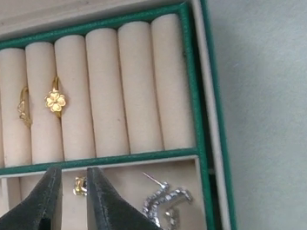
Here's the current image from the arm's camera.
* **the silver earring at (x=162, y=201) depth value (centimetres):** 18.2
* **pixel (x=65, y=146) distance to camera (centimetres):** 18.0
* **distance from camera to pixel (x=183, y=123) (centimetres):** 17.3
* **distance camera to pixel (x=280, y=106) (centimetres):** 22.5
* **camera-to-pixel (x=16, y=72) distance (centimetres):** 18.8
